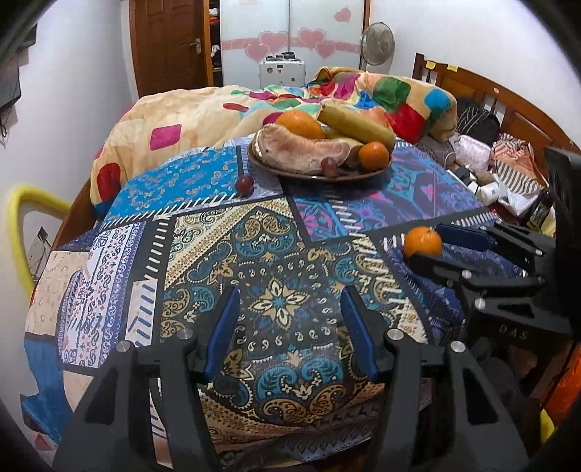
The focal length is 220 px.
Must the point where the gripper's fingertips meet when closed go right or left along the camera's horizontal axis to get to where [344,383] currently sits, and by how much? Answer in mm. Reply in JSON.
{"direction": "right", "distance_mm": 30}

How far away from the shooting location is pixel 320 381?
0.344 feet

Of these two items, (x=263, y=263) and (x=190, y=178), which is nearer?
(x=263, y=263)

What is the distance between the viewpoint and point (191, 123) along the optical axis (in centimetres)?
49.5

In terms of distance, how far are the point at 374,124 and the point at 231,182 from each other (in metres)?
0.192

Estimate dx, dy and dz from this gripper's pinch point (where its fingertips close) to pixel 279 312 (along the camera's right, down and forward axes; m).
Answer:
(-0.007, 0.016, 0.009)

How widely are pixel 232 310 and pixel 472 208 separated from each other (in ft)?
0.996

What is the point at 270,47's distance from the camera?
146.1cm

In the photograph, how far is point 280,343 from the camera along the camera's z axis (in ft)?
0.402

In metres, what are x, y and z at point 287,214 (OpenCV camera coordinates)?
(-0.003, -0.019, 0.212)

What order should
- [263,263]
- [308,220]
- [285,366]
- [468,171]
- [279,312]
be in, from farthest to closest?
[468,171], [308,220], [263,263], [279,312], [285,366]

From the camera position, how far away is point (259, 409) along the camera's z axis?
95 millimetres

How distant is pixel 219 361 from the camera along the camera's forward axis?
0.238ft

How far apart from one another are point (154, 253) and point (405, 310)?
211 millimetres

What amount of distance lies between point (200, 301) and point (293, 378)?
83 millimetres

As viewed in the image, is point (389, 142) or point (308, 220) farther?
point (389, 142)

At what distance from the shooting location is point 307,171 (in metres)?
0.229

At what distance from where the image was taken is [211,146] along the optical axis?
0.474 meters

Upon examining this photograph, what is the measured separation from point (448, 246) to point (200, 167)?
317 millimetres

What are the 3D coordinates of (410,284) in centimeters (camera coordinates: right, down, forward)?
(9.0, 3.8, 14.8)

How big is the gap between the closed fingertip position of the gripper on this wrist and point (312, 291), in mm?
25

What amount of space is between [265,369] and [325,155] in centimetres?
20.8

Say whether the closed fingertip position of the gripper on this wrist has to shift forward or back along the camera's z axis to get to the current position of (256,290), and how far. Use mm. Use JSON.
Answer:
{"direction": "forward", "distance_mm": 22}

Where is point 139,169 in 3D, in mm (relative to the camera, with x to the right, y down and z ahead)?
(-399, -172, 474)

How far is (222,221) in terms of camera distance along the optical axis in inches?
8.12

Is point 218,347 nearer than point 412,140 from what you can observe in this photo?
Yes

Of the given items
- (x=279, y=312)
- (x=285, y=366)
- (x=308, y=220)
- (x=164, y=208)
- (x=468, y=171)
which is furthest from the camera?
(x=468, y=171)
